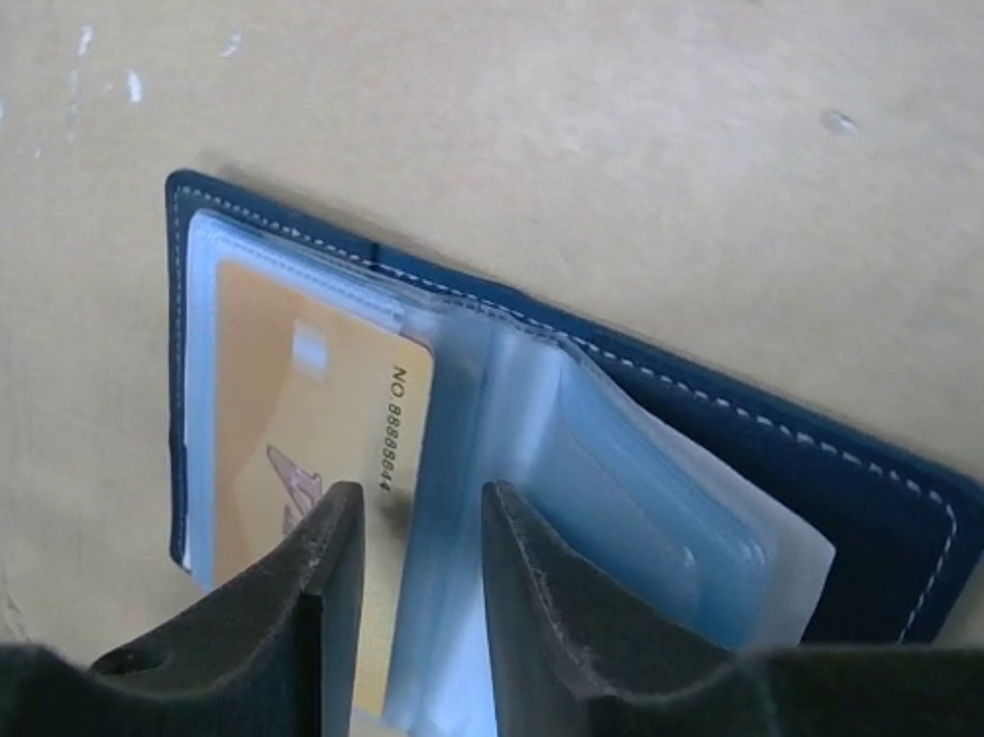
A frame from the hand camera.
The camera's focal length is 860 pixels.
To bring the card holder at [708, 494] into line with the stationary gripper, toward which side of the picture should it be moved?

left

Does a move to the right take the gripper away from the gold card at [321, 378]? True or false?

True.

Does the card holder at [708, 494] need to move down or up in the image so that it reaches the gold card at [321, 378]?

up

